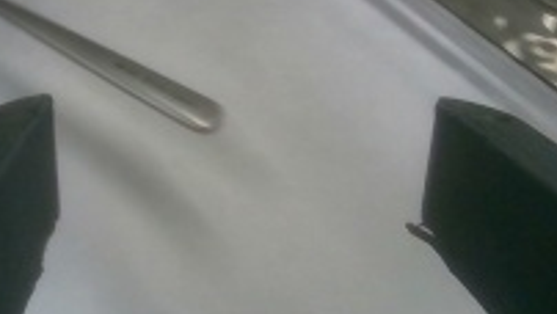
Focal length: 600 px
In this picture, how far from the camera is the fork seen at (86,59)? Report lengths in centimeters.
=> 22.3 centimetres.
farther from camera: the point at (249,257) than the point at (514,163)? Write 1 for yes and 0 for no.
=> 1
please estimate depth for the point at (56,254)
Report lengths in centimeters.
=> 18.2 centimetres.
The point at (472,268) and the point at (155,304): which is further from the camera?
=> The point at (155,304).
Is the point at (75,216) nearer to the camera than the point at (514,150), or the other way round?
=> The point at (514,150).
